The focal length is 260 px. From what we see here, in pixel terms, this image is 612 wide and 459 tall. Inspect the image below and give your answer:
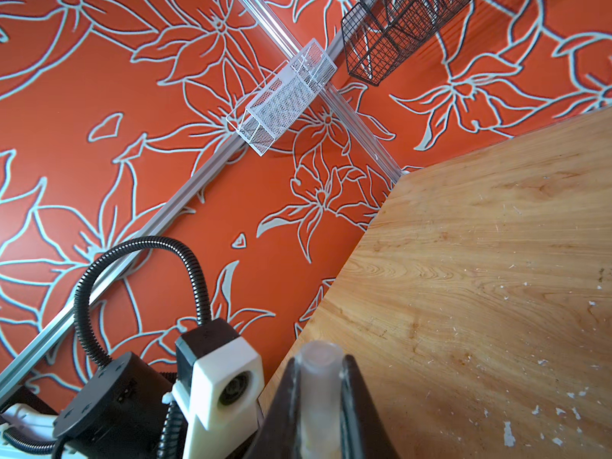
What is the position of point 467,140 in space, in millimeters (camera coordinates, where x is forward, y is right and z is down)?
(598, 395, -205)

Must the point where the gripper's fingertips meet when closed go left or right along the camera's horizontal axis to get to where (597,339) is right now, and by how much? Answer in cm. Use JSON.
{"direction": "right", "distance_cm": 26.8}

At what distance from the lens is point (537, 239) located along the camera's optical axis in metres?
0.328

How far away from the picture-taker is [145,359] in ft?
1.940

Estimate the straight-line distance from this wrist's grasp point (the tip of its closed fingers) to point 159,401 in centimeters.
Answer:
17.4

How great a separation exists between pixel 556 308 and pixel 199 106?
2.492 feet

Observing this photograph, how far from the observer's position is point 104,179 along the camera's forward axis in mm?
580

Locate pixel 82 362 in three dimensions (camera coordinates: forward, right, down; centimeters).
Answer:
(55.5, -44.9, 25.0)

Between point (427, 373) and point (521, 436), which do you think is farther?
point (427, 373)

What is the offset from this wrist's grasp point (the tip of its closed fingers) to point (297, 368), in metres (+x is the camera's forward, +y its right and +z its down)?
(-0.010, -0.008, -0.006)

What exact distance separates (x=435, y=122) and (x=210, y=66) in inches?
23.26

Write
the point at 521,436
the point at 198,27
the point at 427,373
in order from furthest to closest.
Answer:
the point at 198,27 > the point at 427,373 > the point at 521,436

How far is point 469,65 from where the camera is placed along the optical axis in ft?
1.596

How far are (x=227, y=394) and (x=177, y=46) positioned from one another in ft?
2.497

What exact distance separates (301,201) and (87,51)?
1.855 ft

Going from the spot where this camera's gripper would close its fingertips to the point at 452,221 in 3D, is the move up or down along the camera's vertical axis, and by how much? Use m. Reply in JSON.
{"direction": "up", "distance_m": 0.062}

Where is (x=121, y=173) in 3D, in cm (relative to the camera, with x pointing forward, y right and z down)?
(59.2, -40.5, -11.8)

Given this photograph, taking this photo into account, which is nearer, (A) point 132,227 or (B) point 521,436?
(B) point 521,436

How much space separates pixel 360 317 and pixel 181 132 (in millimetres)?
576

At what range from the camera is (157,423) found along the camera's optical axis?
20.0 cm

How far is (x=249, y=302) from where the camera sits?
674mm

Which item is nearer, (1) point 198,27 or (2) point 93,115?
(2) point 93,115

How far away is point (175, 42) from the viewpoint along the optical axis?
641 millimetres

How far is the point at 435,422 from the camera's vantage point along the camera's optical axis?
290 millimetres

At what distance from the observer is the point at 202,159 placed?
2.137ft

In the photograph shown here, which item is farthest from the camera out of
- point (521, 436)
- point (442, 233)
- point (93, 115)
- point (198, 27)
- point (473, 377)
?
point (198, 27)

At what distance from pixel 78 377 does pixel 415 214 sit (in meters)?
0.784
